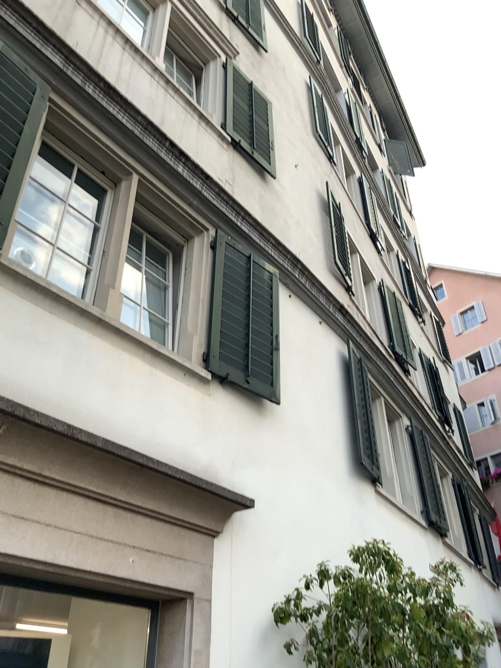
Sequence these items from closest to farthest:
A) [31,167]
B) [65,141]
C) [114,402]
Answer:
1. [114,402]
2. [31,167]
3. [65,141]

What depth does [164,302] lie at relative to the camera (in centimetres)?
414

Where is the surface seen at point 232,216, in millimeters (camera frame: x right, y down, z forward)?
(-165, -989, 4781)

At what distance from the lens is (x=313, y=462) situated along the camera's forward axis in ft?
15.5

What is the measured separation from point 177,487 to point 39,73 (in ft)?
8.78

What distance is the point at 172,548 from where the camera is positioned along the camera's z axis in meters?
3.11

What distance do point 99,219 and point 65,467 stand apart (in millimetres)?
1918

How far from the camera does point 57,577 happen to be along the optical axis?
8.58 ft

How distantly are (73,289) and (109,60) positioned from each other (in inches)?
78.3

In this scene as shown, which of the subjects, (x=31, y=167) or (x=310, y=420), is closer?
(x=31, y=167)

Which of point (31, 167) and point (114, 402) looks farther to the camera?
point (31, 167)

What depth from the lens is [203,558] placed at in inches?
130

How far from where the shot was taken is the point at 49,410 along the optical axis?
280 centimetres

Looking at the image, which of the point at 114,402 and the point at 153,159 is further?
the point at 153,159

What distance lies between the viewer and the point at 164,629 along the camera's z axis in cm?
305

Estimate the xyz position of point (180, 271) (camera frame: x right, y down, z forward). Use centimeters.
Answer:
(-56, -48, 437)

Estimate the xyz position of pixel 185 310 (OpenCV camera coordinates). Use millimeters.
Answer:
(-494, -162, 4172)

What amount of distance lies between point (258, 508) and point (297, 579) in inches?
22.2

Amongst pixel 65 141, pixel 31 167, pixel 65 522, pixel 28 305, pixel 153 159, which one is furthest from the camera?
pixel 153 159

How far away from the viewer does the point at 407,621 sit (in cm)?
327

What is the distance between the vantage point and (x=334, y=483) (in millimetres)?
4934

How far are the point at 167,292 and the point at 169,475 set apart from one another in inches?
61.4

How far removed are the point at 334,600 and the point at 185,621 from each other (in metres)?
0.89
